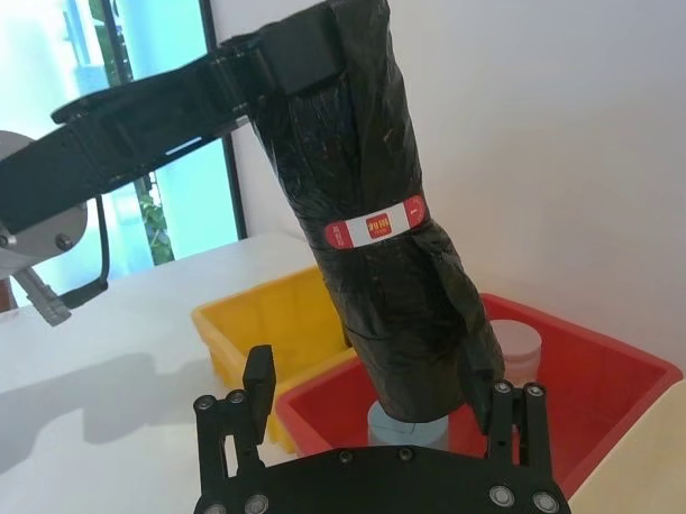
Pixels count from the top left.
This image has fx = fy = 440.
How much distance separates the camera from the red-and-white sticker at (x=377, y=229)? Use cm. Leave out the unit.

15.6

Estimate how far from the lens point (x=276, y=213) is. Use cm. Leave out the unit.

87.6

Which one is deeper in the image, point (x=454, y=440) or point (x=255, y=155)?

point (x=255, y=155)

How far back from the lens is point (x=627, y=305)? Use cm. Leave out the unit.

39.3

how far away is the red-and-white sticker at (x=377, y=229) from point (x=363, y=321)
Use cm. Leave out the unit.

4.1

